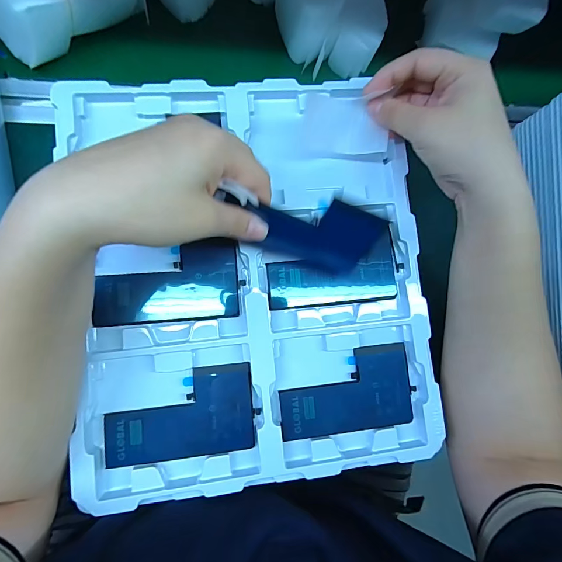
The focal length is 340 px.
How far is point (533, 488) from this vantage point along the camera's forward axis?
238 mm

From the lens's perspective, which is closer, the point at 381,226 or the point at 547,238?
the point at 381,226

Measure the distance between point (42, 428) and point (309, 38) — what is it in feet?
1.271

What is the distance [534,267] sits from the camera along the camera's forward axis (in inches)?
9.52

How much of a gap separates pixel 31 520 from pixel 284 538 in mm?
160

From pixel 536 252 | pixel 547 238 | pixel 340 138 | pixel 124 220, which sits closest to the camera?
pixel 124 220

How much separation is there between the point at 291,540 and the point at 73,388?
173 millimetres

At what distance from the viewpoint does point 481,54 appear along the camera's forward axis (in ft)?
1.142

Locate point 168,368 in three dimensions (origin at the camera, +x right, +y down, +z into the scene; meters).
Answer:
(-0.086, 0.067, 0.260)

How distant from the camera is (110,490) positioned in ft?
0.818

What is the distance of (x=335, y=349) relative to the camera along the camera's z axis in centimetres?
28.1

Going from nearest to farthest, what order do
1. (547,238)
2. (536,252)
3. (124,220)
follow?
(124,220) < (536,252) < (547,238)

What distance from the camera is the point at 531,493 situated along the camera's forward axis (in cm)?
23.0

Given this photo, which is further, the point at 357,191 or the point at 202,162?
the point at 357,191

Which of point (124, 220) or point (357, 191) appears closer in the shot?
point (124, 220)

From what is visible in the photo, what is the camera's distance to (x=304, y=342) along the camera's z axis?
28.1 cm

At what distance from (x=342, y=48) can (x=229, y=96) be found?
130 millimetres

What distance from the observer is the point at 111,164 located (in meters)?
0.165

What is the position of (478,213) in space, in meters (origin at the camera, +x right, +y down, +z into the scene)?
(0.140, -0.048, 0.241)

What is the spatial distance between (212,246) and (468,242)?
19.6 centimetres

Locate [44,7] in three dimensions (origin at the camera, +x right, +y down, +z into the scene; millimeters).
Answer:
(-178, -206, 257)

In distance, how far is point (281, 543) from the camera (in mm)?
217

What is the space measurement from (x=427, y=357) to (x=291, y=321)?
11.7 centimetres
